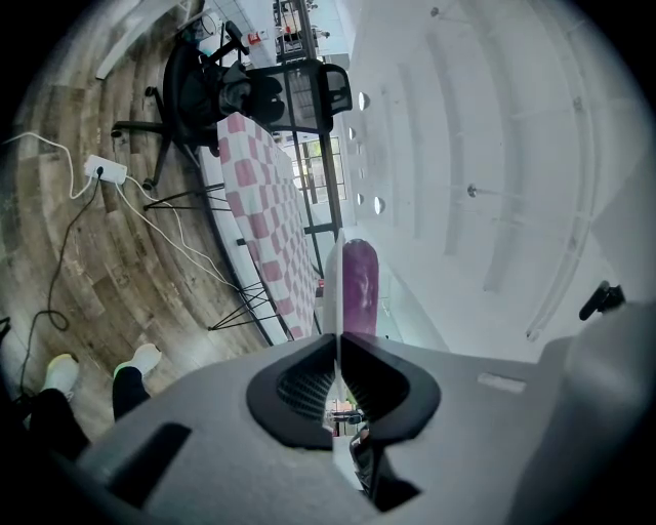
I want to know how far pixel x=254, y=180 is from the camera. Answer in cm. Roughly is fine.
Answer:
That's 47 cm.
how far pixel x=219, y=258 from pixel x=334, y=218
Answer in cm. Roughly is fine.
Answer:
104 cm
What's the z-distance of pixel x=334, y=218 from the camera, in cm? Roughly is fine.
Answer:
Close to 121 cm.
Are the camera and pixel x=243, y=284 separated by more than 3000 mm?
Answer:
no
